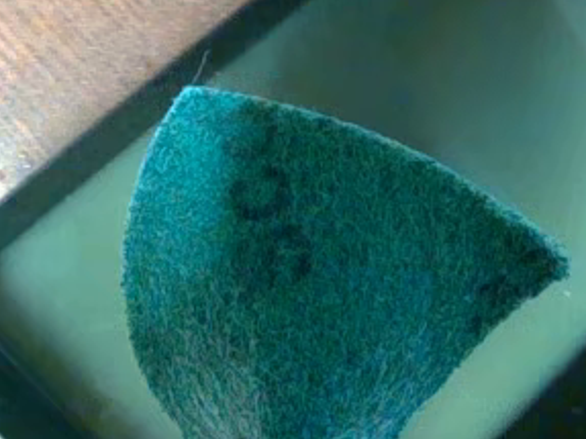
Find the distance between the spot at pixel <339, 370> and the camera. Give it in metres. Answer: 0.087 m
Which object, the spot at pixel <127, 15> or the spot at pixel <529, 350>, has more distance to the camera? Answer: the spot at pixel <529, 350>
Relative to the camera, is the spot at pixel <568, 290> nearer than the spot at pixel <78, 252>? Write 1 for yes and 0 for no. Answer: 0
